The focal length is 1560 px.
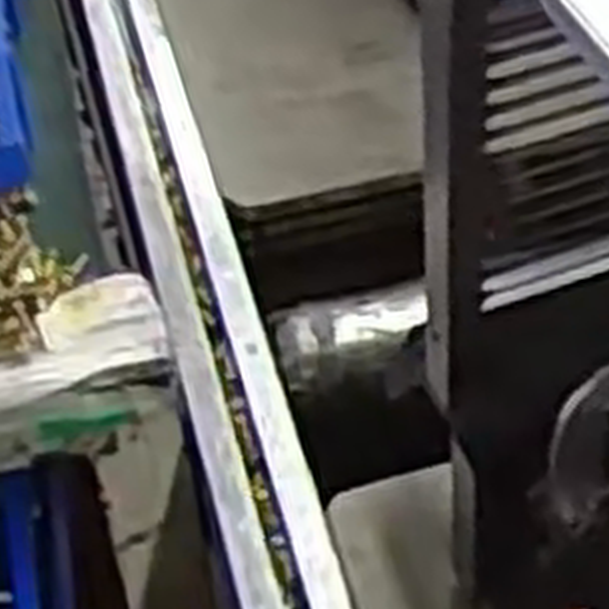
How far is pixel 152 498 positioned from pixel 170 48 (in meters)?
0.28

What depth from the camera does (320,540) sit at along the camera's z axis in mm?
612

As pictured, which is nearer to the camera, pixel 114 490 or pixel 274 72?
pixel 114 490

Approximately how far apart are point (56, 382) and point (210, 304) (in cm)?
9.9

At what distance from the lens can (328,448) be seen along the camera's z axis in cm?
65.0

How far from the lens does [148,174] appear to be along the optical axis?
2.531 feet

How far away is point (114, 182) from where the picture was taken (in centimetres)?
75.7

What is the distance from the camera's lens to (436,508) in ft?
2.03

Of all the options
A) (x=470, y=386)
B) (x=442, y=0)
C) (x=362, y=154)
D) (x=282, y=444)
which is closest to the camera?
(x=442, y=0)

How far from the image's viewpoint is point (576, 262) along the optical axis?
503 mm

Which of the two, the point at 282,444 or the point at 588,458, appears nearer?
the point at 588,458

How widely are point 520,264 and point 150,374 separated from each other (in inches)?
7.56

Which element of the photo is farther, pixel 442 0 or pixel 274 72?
pixel 274 72

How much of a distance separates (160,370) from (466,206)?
0.19 meters

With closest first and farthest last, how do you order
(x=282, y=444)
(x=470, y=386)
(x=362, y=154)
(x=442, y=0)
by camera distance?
(x=442, y=0), (x=470, y=386), (x=282, y=444), (x=362, y=154)

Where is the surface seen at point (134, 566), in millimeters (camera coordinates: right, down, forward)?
(-74, 115, 727)

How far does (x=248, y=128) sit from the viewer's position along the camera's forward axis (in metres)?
0.79

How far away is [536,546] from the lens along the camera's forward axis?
571 millimetres

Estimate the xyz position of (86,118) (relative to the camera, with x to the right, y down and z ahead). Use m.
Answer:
(-0.107, -0.092, 0.778)

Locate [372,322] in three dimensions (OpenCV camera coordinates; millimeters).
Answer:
(31, 8, 707)

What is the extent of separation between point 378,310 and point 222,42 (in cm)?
21.6

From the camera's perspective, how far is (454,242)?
0.50 meters

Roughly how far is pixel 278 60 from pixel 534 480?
348mm
